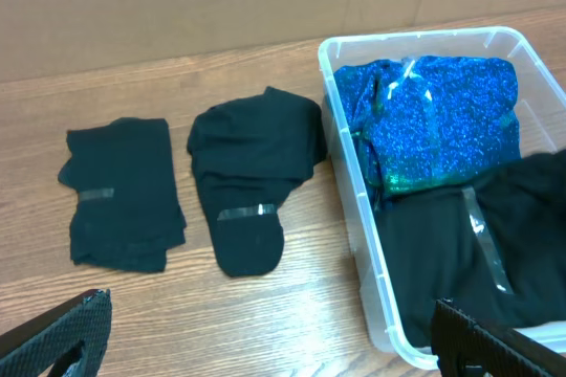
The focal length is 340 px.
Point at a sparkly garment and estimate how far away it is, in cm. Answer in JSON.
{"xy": [430, 104], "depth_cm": 38.5}
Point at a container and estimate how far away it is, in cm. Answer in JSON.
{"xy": [556, 129], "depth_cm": 40.1}
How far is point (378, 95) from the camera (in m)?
0.394
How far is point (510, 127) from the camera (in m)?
0.399
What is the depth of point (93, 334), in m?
0.087
